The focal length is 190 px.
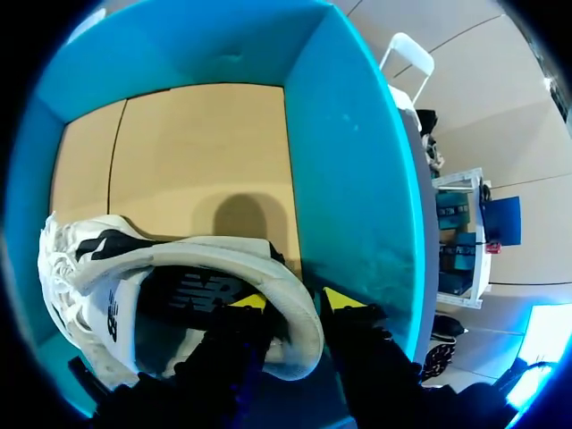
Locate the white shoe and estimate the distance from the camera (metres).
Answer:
(180, 259), 0.071 metres

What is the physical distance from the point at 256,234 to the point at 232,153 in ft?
0.283

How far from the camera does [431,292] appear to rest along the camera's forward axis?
303 millimetres

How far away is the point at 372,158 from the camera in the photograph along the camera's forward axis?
0.305 ft

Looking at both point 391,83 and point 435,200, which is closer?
point 435,200

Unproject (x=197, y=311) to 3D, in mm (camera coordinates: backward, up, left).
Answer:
(-109, -65, 73)

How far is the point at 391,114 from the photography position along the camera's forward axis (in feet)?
0.245

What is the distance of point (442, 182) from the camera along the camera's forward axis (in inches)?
37.21

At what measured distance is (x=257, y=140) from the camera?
18.6cm

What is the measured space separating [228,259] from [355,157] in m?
0.089

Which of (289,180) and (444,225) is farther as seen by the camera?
(444,225)

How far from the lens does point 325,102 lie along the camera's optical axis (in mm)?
124

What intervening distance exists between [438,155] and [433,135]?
25.94 inches

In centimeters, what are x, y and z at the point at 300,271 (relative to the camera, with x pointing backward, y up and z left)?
(-19.4, -5.4, -0.2)

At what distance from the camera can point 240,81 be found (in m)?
0.177

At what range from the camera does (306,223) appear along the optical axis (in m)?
0.178

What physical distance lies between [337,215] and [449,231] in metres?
1.215

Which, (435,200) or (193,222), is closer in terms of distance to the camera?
(193,222)
